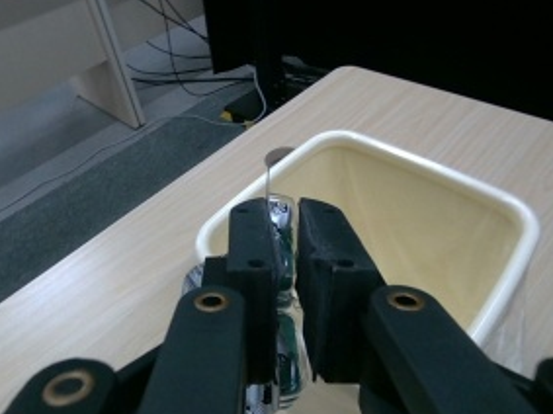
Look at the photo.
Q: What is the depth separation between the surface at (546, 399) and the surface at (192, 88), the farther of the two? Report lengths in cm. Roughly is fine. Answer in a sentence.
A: The depth offset of the surface at (192, 88) relative to the surface at (546, 399) is 193 centimetres.
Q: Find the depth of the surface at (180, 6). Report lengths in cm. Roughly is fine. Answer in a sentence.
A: From the viewpoint of this photo, the surface at (180, 6) is 174 centimetres away.
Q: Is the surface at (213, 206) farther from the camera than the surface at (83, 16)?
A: No
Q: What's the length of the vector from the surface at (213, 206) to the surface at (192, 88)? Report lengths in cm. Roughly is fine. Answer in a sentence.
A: In the real scene, the surface at (213, 206) and the surface at (192, 88) are separated by 164 centimetres, point to point.
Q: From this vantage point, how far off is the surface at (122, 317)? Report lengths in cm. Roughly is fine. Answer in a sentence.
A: Judging by eye, the surface at (122, 317) is 39 centimetres from the camera.
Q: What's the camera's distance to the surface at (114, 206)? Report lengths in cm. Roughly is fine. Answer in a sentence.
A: Relative to the camera, the surface at (114, 206) sits at a depth of 147 centimetres.
